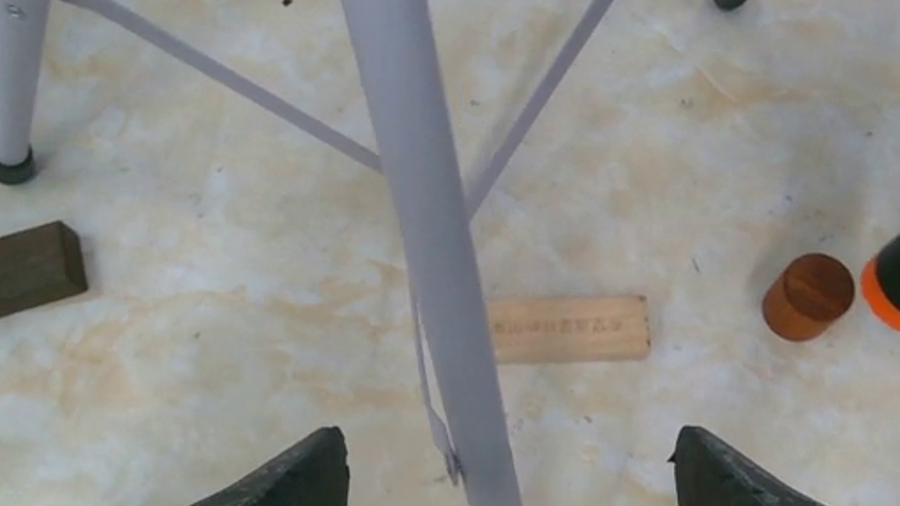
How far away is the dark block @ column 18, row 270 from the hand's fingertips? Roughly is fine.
~28 cm
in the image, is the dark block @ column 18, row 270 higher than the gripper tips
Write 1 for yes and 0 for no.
1
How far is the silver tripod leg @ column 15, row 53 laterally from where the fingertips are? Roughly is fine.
16 cm to the left
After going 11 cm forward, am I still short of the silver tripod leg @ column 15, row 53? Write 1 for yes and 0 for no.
1
